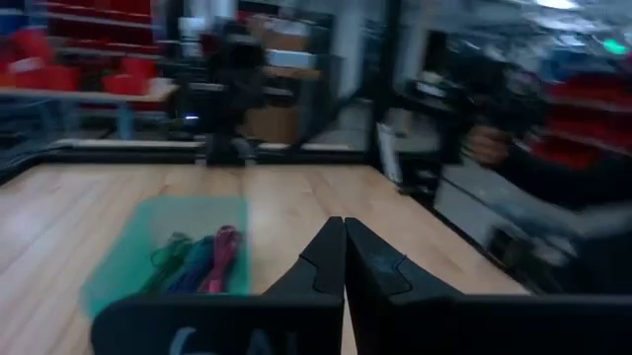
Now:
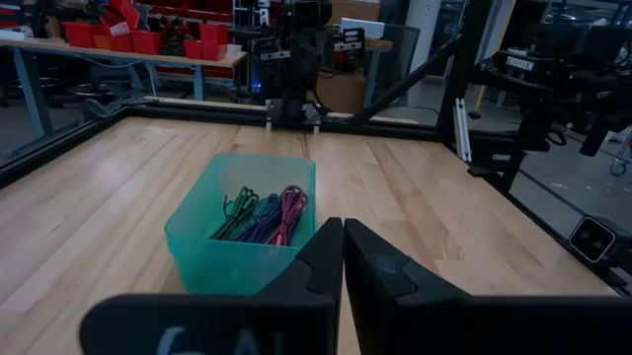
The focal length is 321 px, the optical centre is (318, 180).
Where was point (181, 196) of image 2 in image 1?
[104, 249]
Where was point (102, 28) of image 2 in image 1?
[5, 63]
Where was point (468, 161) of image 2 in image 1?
[396, 181]
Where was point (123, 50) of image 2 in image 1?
[32, 88]
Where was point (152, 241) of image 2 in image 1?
[70, 305]
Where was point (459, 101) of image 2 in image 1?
[381, 126]
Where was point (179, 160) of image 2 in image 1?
[101, 208]
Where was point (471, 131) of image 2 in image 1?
[397, 152]
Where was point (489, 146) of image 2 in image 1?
[413, 164]
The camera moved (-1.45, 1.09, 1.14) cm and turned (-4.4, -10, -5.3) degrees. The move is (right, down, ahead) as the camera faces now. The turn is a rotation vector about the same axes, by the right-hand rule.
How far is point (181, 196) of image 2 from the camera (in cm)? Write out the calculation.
In image 1: (104, 249)
Lens distortion: small
With the camera's turn undone = (104, 249) rotated by (4.4, 10, 5.3) degrees = (175, 203)
Shift in y = 203 − 196 = 7 px, too small to triangulate
Depth by eye ≈ 43.1 cm
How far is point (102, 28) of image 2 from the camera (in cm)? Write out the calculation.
In image 1: (5, 63)
Lens distortion: small
With the camera's turn undone = (5, 63) rotated by (4.4, 10, 5.3) degrees = (103, 29)
Shift in x = 103 − 102 = 1 px, too small to triangulate
Depth by eye ≈ 200.6 cm
